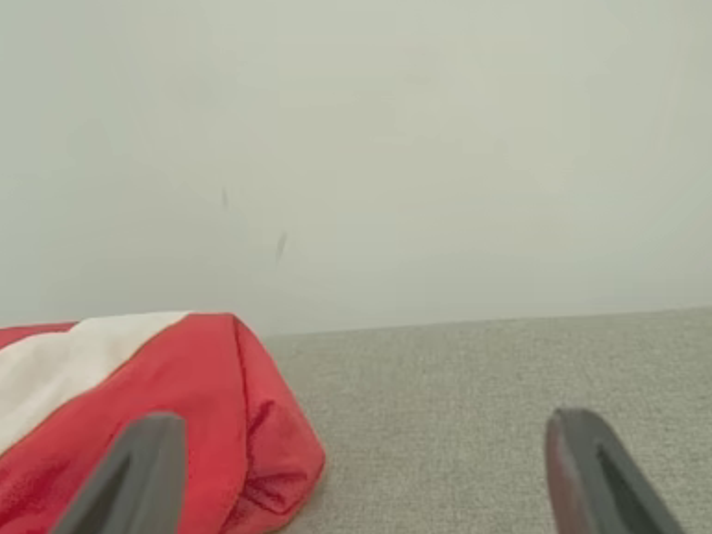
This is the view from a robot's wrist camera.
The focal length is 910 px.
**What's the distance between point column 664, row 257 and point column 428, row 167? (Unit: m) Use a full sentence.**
A string stretched from point column 664, row 257 to point column 428, row 167 would measure 0.172 m.

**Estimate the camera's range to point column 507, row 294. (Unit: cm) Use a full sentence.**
Along the camera's viewing axis, point column 507, row 294 is 63.4 cm out.

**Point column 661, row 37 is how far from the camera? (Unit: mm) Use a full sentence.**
The z-distance from the camera to point column 661, row 37 is 574 mm.

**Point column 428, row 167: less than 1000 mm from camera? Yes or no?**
yes

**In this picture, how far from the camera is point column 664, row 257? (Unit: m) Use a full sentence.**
From where the picture was taken, point column 664, row 257 is about 0.614 m away.

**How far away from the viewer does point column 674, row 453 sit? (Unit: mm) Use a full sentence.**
Point column 674, row 453 appears at a camera distance of 332 mm.

